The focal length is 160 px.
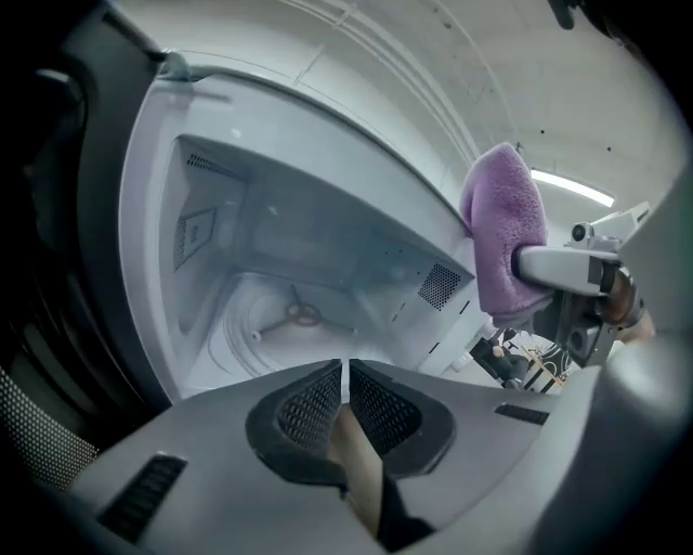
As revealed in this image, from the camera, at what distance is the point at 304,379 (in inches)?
3.05

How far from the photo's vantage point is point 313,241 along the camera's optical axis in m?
0.352

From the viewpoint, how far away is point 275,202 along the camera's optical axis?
0.279 m

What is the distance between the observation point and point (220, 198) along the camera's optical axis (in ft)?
0.605

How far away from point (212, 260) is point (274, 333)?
15.5 centimetres

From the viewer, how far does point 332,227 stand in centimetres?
34.7

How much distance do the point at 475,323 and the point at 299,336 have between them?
0.878 feet

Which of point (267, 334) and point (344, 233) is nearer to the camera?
point (267, 334)

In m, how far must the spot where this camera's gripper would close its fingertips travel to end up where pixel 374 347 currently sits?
0.168

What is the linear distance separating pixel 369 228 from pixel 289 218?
180mm

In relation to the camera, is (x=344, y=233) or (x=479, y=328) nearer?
(x=479, y=328)

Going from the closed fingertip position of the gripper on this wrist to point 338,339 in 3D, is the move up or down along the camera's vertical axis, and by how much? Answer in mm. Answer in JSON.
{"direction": "down", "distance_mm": 41}

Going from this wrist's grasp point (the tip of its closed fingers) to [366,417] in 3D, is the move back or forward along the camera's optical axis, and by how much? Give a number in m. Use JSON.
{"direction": "back", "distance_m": 0.029}

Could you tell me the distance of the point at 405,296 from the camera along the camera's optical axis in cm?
26.7

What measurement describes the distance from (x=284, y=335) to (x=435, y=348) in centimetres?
23.3

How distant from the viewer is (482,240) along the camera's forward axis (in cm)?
10.3

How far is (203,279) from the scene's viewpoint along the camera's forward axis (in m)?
0.182

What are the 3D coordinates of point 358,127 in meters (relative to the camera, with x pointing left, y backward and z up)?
(-0.006, -0.060, 0.071)

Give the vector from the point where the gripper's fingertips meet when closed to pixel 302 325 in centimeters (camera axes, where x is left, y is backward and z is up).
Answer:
(7.4, -13.2, -1.8)

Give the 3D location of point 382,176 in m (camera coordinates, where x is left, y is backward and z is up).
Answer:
(-0.020, -0.078, 0.056)

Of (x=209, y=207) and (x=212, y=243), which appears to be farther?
(x=212, y=243)

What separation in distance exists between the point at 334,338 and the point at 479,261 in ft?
0.696

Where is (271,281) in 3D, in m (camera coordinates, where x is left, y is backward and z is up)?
(0.153, -0.319, -0.004)

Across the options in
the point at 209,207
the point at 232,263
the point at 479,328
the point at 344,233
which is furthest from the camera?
the point at 344,233

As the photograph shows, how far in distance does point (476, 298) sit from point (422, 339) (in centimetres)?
10.4

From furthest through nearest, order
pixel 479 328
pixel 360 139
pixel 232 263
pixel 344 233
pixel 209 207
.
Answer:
1. pixel 344 233
2. pixel 232 263
3. pixel 479 328
4. pixel 209 207
5. pixel 360 139

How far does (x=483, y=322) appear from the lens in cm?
20.9
